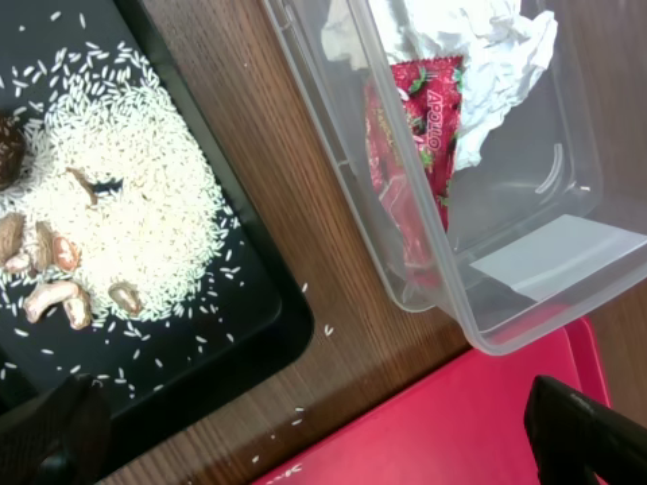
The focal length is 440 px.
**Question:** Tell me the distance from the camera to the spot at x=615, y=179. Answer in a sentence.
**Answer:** The camera sees the spot at x=615, y=179 at a depth of 31.4 centimeters.

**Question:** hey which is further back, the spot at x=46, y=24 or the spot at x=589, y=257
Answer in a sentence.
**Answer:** Measured from the camera, the farther of the spot at x=46, y=24 and the spot at x=589, y=257 is the spot at x=589, y=257.

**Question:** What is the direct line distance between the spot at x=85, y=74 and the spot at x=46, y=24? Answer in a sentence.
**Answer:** Taking depth into account, the spot at x=85, y=74 and the spot at x=46, y=24 are 2.8 centimeters apart.

